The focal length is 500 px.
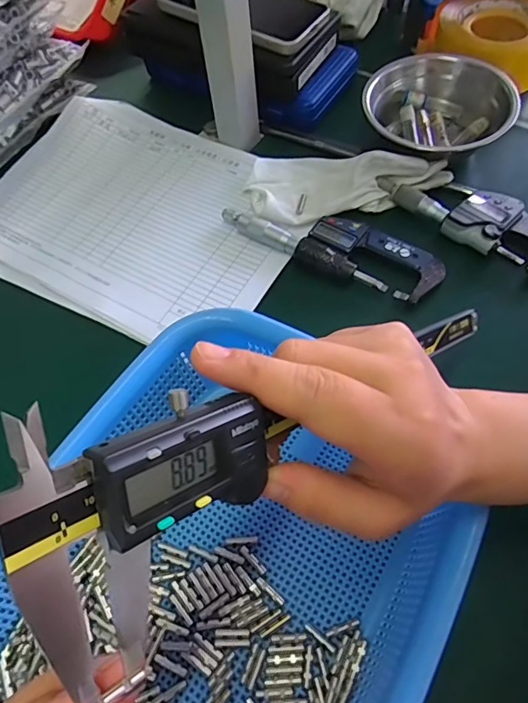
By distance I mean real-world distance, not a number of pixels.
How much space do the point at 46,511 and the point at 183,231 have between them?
34.3 cm

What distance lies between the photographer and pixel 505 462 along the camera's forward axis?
0.736 feet

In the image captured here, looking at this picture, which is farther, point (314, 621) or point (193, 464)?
point (314, 621)

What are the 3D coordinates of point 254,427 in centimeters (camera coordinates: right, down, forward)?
(-0.3, 2.6, 16.9)

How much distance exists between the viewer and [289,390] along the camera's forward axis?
16.8cm

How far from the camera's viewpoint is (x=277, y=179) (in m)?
0.440

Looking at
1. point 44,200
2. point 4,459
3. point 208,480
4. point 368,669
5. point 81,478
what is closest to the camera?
point 81,478

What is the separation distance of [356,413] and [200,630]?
7.81 inches

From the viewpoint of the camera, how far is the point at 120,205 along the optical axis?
1.495 feet

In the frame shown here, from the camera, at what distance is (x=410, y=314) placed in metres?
0.384

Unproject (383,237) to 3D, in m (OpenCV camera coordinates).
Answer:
(0.096, -0.092, 0.401)

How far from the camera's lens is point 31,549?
0.415 feet

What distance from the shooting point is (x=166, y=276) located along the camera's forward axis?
41.7cm

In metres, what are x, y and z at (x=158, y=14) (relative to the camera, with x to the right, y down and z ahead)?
(-0.100, -0.320, 0.464)

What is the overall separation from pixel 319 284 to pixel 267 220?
7.2 cm

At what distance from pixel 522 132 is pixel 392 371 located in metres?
0.395

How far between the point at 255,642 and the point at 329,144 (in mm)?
407

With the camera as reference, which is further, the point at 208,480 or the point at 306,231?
the point at 306,231

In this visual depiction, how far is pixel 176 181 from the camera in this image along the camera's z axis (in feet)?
1.521

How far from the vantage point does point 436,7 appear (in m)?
0.473

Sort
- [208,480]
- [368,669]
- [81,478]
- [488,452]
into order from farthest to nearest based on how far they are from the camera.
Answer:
[368,669] → [488,452] → [208,480] → [81,478]

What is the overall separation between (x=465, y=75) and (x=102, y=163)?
0.341 m

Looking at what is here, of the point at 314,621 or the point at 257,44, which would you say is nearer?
the point at 314,621
